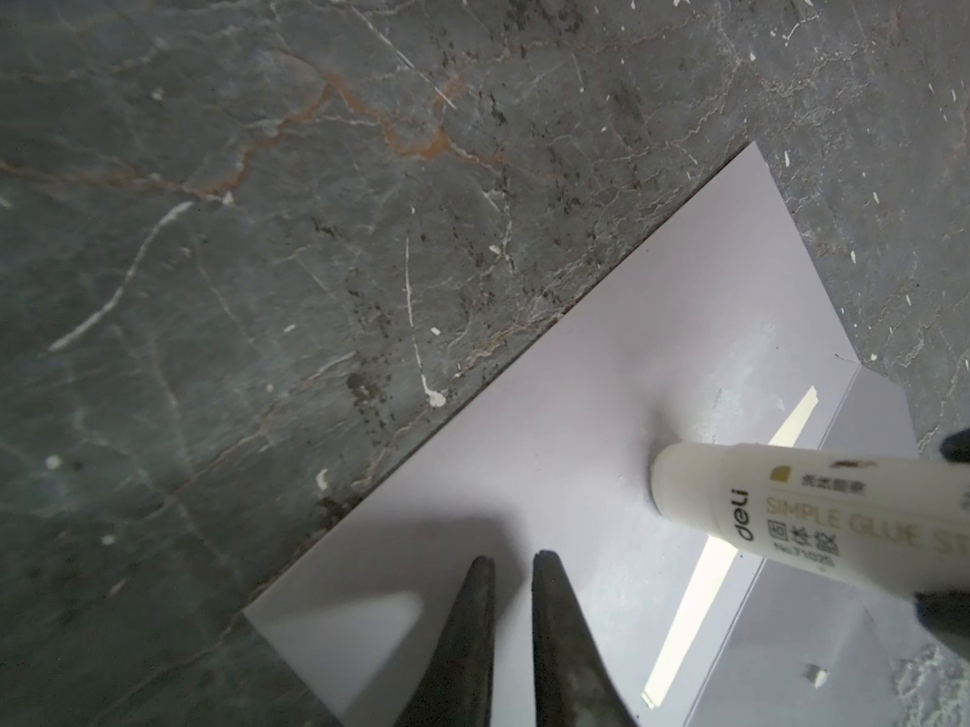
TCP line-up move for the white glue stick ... right by 6.9 cm and up by 2.8 cm
